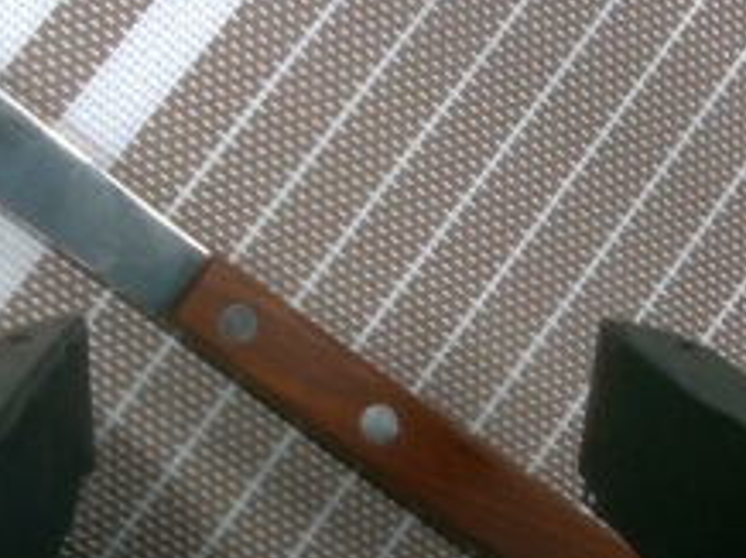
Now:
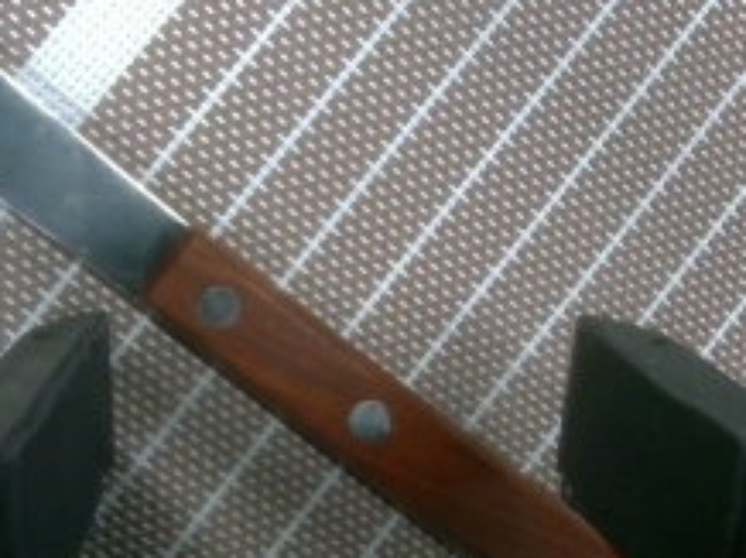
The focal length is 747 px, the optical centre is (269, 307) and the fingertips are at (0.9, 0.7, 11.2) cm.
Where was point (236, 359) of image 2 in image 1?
[255, 371]
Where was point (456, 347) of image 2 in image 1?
[458, 357]
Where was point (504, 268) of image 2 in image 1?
[498, 283]
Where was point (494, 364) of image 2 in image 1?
[494, 372]
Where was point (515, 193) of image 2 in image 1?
[504, 215]
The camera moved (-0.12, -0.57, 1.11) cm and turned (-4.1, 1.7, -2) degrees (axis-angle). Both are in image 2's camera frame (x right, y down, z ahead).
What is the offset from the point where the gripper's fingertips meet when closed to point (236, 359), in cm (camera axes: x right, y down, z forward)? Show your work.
Same point in image 1: (255, 371)
Lens distortion: small
Without the rotation = (255, 371) rotated by (4.1, -1.7, 2) degrees = (232, 317)
Disparity in y = 317 - 359 = -42 px
Pixels from centre = 317 - 307 = 10 px
Depth = (focal length * move down - pixels from centre * move ahead) / disparity = (747 * (-0.57) - 10 * 1.11) / (-42) = (-425.79 - 11.1) / (-42) = -436.89 / (-42) = 10.4 cm
Right of the camera = (x - centre x) * depth / focal length = (236 - 269) * 10.4 / 747 = -0.5 cm
Down from the camera = (y - centre y) * depth / focal length = (359 - 307) * 10.4 / 747 = 0.7 cm
From the fingertips = (right, down, depth) - fingertips = (-0.5, 0.7, 10.4) - (0.9, 0.7, 11.2) = (-1.4, 0.0, -0.8) cm
If I closed now, would that point be between the fingertips? yes
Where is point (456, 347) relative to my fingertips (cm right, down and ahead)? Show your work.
Same point in image 1: (458, 357)
Lens distortion: small
Without the rotation = (458, 357) rotated by (4.1, -1.7, 2) degrees = (433, 309)
Disparity in y = 309 - 347 = -38 px
Pixels from centre = 309 - 307 = 2 px
Depth = (focal length * move down - pixels from centre * move ahead) / disparity = (747 * (-0.57) - 2 * 1.11) / (-38) = (-425.79 - 2.22) / (-38) = -428.01 / (-38) = 11.3 cm
Right of the camera = (x - centre x) * depth / focal length = (456 - 269) * 11.3 / 747 = 2.8 cm
Down from the camera = (y - centre y) * depth / focal length = (347 - 307) * 11.3 / 747 = 0.6 cm
From the fingertips = (right, down, depth) - fingertips = (2.8, 0.6, 11.3) - (0.9, 0.7, 11.2) = (1.9, -0.1, 0.1) cm
If I closed now, would that point be between the fingertips? yes
